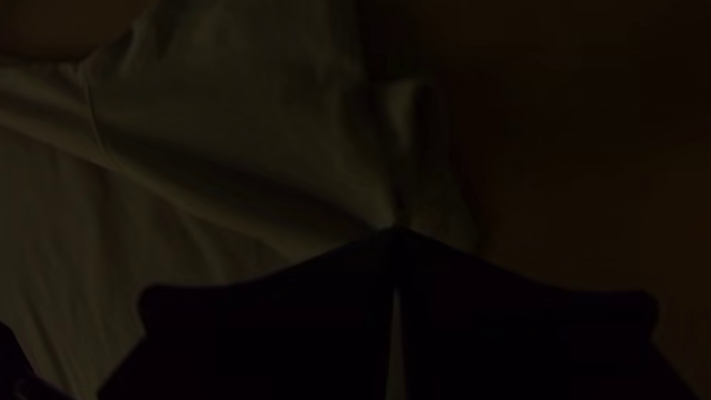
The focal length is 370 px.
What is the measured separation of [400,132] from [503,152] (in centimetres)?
5.9

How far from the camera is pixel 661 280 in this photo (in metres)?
0.16

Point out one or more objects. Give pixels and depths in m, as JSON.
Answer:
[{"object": "shirt", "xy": [228, 112], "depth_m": 0.159}]

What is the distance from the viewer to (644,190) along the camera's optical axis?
6.19 inches

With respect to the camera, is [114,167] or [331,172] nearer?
[331,172]

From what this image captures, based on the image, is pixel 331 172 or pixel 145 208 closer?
pixel 331 172

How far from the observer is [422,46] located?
0.565 ft

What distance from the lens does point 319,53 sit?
14.9cm

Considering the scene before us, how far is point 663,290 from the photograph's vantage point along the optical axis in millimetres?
156

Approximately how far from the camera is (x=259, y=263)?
164mm

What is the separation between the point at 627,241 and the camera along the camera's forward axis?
16.0 cm

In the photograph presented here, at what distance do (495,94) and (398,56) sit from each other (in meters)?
0.05

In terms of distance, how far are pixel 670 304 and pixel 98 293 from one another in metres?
0.37

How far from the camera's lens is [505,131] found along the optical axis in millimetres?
168

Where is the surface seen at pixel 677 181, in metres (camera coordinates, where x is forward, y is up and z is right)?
(0.153, 0.002, 0.183)

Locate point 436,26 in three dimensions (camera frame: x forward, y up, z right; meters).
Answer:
(0.171, 0.089, 0.041)

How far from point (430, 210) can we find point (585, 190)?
88mm
